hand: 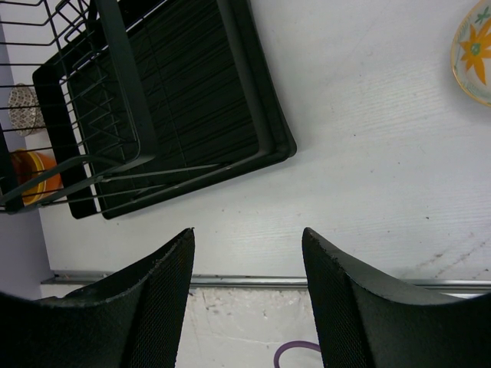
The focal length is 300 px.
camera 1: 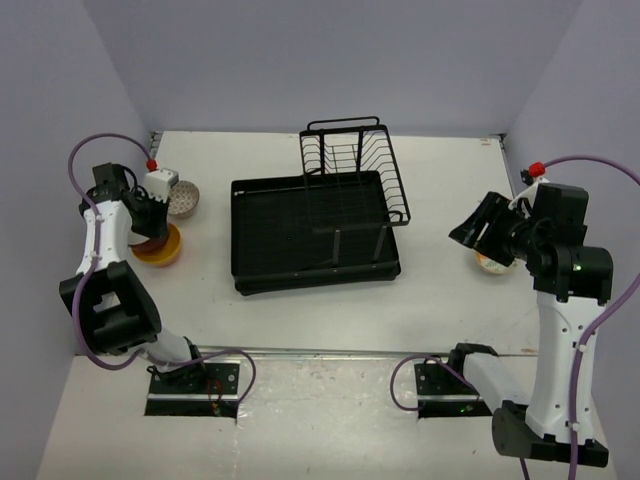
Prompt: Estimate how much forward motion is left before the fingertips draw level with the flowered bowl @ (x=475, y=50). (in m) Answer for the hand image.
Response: 0.237

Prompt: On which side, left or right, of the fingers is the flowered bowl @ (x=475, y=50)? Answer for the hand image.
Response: right

